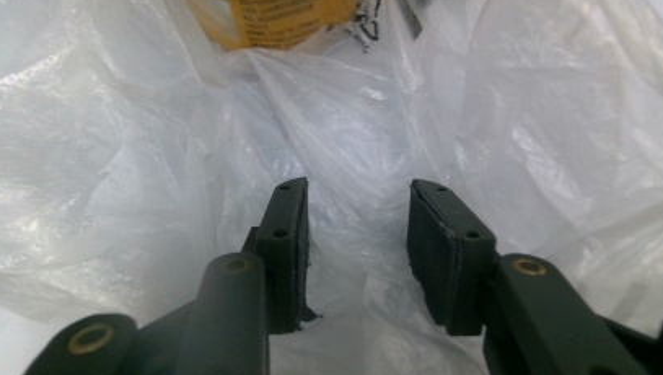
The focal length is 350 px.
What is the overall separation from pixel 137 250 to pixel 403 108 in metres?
0.10

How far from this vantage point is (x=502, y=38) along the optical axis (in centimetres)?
14.6

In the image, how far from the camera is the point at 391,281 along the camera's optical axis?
0.369 ft

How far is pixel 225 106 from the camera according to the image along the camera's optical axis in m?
0.13

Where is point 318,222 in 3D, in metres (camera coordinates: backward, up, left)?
(-0.121, -0.012, 0.004)

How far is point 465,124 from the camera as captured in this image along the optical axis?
0.433 feet

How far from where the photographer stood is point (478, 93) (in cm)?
13.7

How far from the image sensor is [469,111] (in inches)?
5.28

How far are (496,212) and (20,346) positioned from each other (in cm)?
14.8

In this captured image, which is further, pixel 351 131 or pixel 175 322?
pixel 351 131

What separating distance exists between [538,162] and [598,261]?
3.8 cm

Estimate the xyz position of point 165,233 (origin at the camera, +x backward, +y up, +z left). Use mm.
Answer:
(-117, -16, 56)

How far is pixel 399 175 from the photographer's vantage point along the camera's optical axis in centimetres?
12.5

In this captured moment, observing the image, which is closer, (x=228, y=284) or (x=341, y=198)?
(x=228, y=284)

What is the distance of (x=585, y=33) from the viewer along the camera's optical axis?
0.480 ft

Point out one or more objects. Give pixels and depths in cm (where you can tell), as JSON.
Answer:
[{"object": "yellow bottle label", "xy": [269, 15]}, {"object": "bag", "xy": [359, 114], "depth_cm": 13.1}]

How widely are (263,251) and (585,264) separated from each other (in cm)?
10.7

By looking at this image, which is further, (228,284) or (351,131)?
(351,131)
